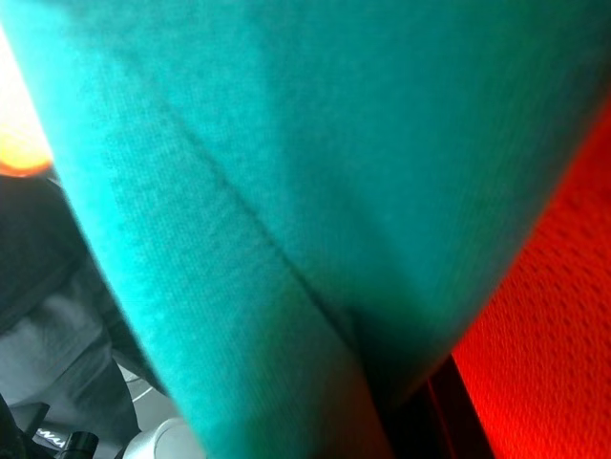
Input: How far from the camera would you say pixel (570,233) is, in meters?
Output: Approximately 0.095 m
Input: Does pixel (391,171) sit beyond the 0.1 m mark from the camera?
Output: No
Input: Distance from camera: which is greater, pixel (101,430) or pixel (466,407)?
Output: Pixel (101,430)
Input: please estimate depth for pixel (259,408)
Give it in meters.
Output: Approximately 0.055 m
